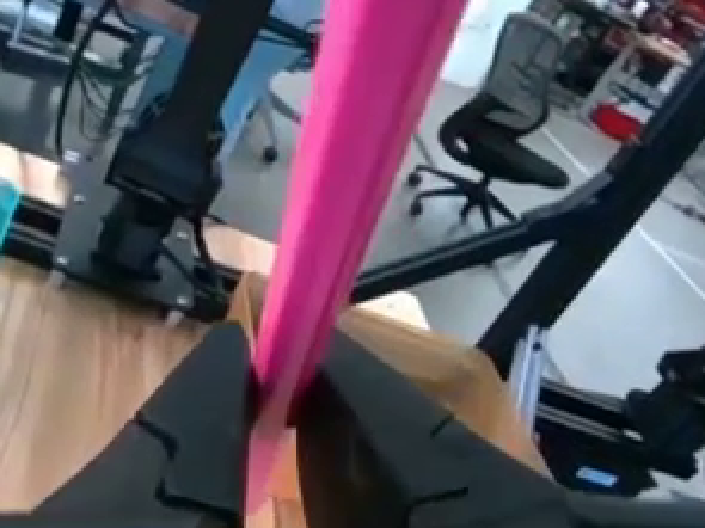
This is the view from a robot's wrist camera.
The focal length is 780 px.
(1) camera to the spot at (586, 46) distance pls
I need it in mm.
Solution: 5121 millimeters.
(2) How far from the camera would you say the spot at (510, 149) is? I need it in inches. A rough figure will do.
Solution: 149 inches.
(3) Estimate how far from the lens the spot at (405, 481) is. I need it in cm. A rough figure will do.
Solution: 7 centimeters.
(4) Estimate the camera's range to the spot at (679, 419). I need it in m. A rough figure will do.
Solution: 0.89 meters.
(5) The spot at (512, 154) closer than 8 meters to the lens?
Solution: Yes.
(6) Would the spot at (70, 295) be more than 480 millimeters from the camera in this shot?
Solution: Yes.
